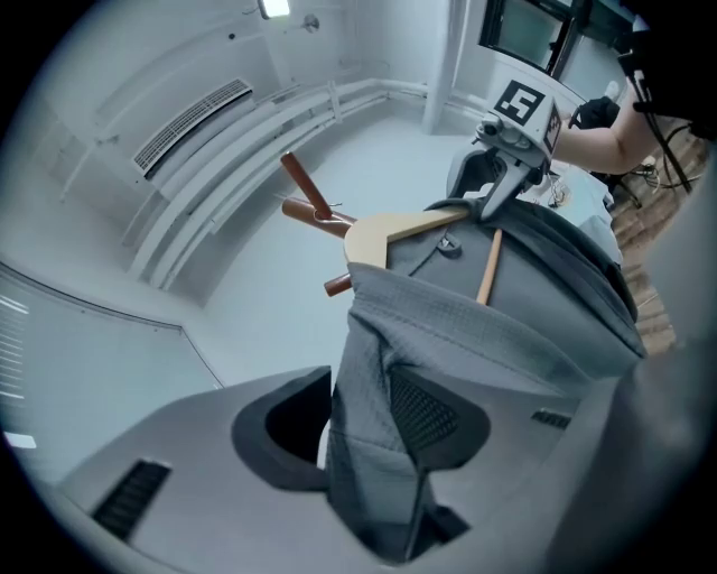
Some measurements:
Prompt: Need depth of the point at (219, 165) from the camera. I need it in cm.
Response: 64.7

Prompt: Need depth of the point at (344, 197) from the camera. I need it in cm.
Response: 94.0

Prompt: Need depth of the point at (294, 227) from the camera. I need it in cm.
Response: 92.9

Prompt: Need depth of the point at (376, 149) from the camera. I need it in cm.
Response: 113.3

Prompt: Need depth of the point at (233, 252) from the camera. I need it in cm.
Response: 92.5

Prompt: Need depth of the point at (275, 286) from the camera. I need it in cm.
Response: 82.1

